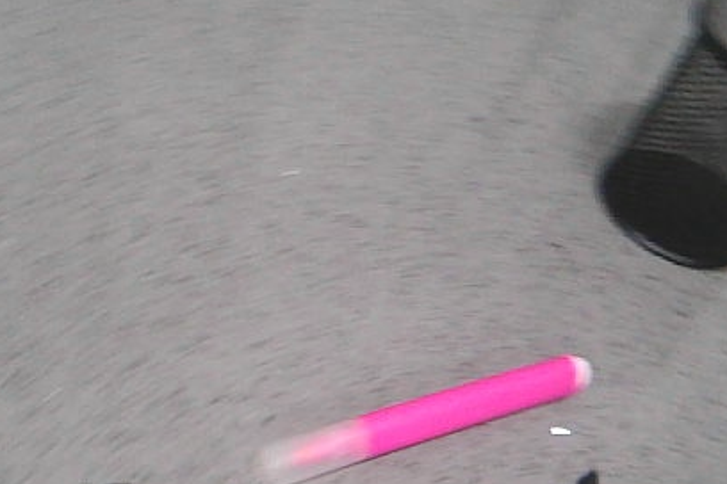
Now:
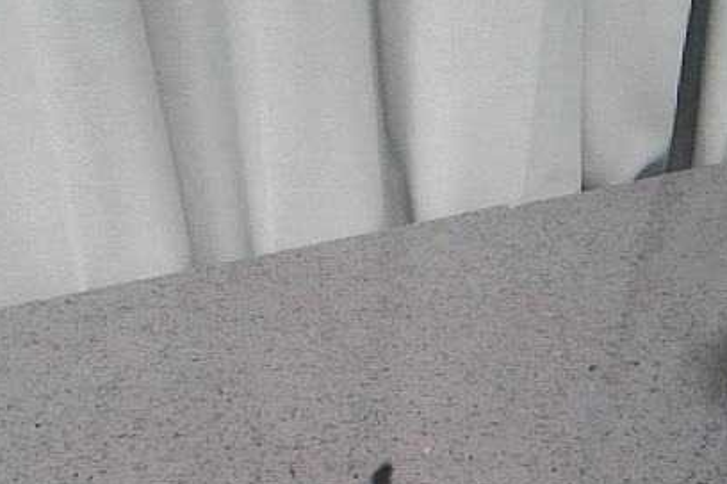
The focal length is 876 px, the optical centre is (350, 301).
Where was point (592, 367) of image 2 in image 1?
[475, 118]
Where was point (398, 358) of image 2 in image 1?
[276, 74]
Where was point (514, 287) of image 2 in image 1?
[412, 23]
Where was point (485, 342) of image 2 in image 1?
[371, 74]
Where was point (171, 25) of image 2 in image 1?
out of view
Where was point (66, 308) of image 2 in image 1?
out of view
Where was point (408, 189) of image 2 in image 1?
out of view
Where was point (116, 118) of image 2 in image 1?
out of view
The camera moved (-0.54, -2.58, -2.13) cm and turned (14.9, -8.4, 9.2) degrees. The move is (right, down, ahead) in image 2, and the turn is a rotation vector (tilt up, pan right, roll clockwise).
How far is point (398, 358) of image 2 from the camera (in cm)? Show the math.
In image 1: (276, 74)
Lens distortion: small
Without the rotation = (276, 74) rotated by (-14.9, 8.4, -9.2) degrees = (389, 310)
Disparity in y = 310 - 358 = -48 px
Pixels from centre = 310 - 301 = 9 px
Depth = (focal length * move down - pixels from centre * move ahead) / disparity = (876 * (-2.58) - 9 * (-2.13)) / (-48) = (-2260.08 - (-19.17)) / (-48) = -2240.91 / (-48) = 46.7 cm
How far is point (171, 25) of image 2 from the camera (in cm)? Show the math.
In image 1: out of view, so can't triangulate
Estimated depth ≈ 49.0 cm
